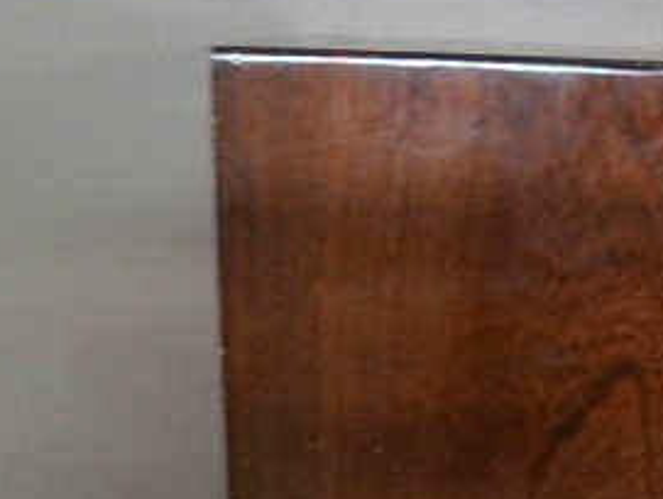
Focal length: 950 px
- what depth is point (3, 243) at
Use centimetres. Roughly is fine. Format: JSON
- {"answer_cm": 59}
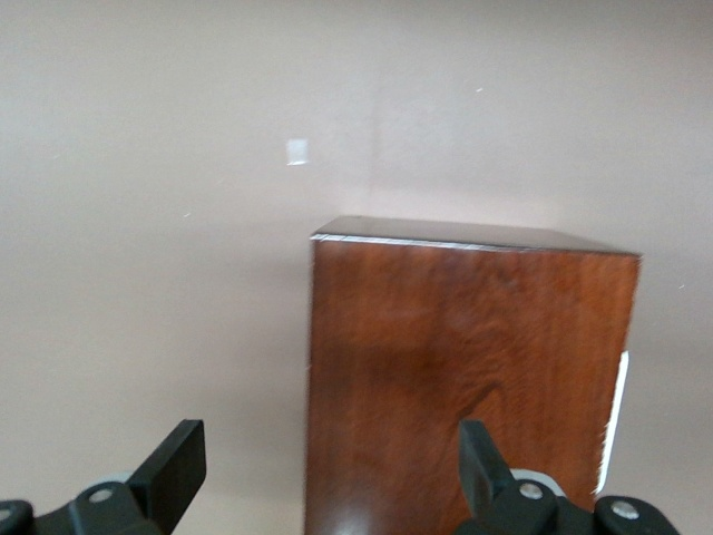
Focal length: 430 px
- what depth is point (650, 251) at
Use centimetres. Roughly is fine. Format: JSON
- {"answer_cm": 53}
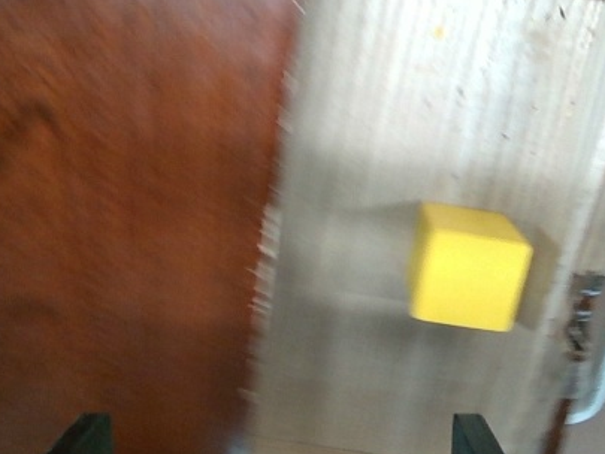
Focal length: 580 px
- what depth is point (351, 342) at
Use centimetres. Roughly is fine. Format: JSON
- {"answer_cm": 35}
